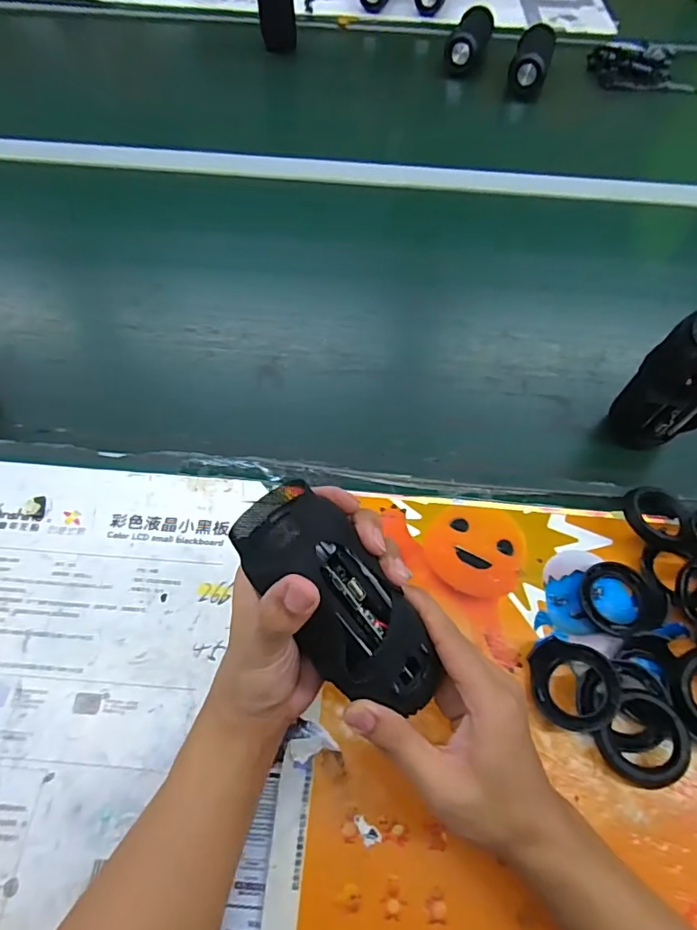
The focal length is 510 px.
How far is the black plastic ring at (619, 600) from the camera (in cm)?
43.0
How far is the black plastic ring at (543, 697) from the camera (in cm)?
39.0
